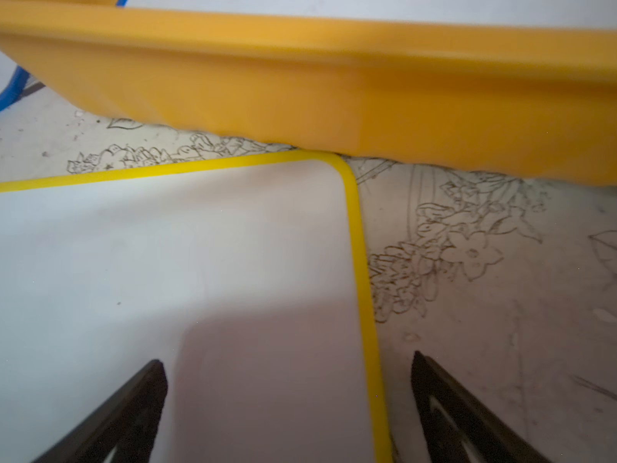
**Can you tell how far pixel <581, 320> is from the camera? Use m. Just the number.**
0.107

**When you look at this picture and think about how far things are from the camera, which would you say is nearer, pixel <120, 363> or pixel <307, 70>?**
pixel <307, 70>

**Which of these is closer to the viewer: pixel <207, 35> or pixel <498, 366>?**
pixel <207, 35>

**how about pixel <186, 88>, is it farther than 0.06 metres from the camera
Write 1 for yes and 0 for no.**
1

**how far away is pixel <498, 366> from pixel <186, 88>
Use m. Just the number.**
0.155

